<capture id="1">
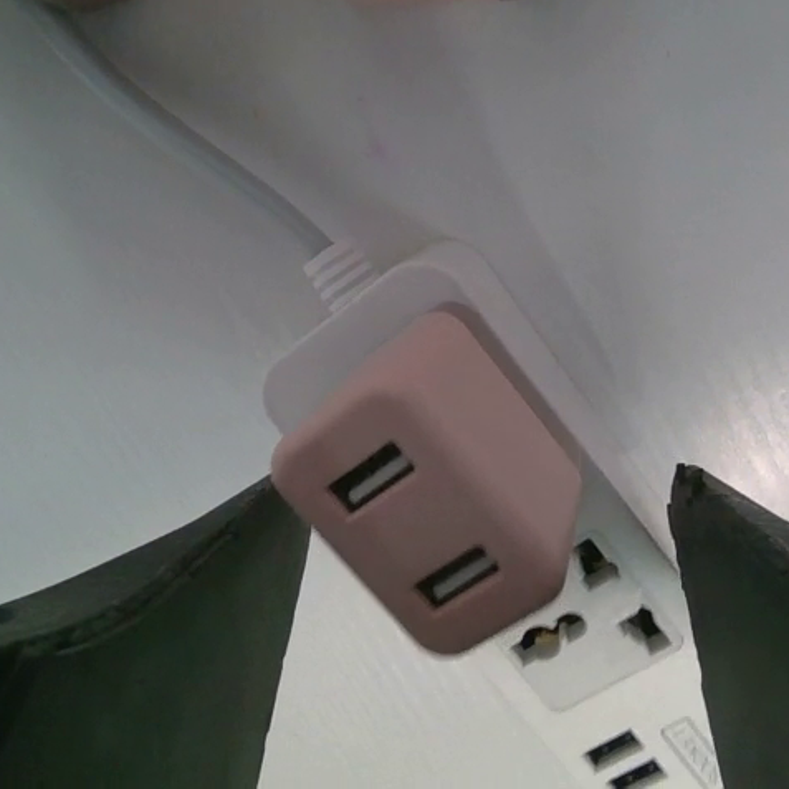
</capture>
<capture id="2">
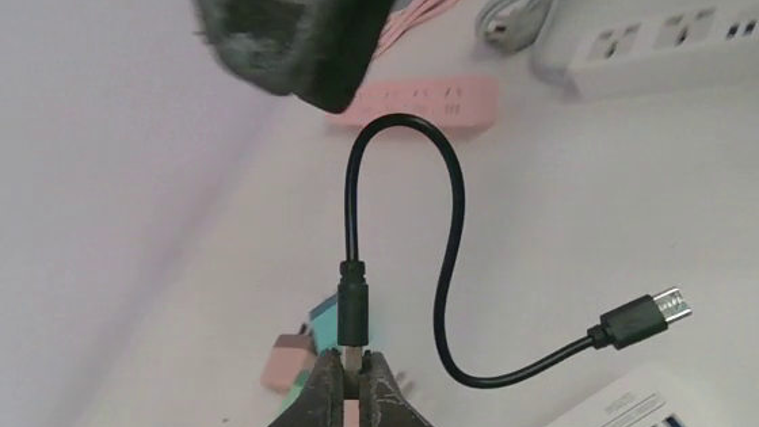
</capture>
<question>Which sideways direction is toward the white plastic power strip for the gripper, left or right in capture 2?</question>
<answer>Right.</answer>
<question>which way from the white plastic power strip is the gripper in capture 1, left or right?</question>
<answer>Left.</answer>
